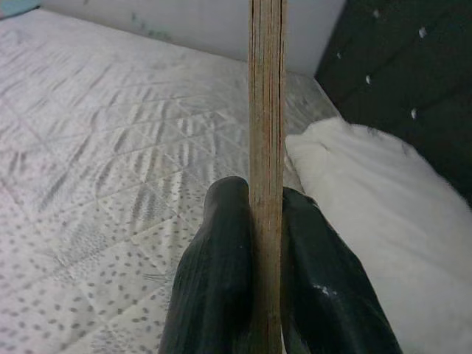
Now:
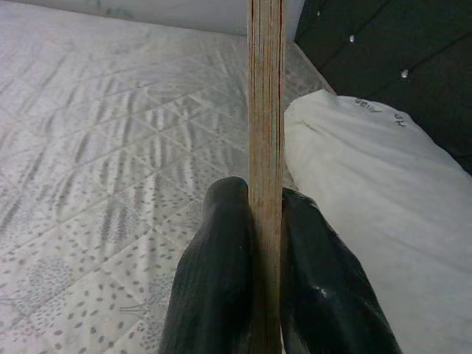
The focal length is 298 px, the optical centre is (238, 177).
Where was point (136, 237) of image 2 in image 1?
[162, 219]
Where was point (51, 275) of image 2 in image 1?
[88, 238]
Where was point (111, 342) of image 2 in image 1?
[135, 300]
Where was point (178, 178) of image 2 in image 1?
[202, 177]
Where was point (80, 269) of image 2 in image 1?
[113, 238]
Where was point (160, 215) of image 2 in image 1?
[184, 205]
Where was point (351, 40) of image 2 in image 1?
[367, 80]
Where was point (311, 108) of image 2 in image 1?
[327, 131]
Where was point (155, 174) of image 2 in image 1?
[182, 171]
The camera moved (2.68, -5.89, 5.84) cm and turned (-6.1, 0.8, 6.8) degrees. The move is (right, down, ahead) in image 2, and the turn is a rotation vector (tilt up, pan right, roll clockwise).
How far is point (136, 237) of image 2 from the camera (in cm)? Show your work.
In image 1: (162, 219)
Lens distortion: small
Without the rotation = (162, 219) rotated by (6.1, -0.8, -6.8) degrees = (162, 196)
Parallax in y = 196 − 237 = -41 px
Pixels from centre = 196 − 177 = 19 px
Depth = (focal length × move down − pixels from centre × move ahead) ÷ parallax = (298 × (-5.89) − 19 × 5.84) ÷ (-41) = (-1755.22 − 110.96) ÷ (-41) = -1866.18 ÷ (-41) = 45.5 cm
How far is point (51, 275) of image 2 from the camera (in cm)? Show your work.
In image 1: (88, 238)
Lens distortion: small
Without the rotation = (88, 238) rotated by (6.1, -0.8, -6.8) degrees = (92, 223)
Parallax in y = 223 − 275 = -52 px
Pixels from centre = 223 − 177 = 46 px
Depth = (focal length × move down − pixels from centre × move ahead) ÷ parallax = (298 × (-5.89) − 46 × 5.84) ÷ (-52) = (-1755.22 − 268.64) ÷ (-52) = -2023.86 ÷ (-52) = 38.9 cm
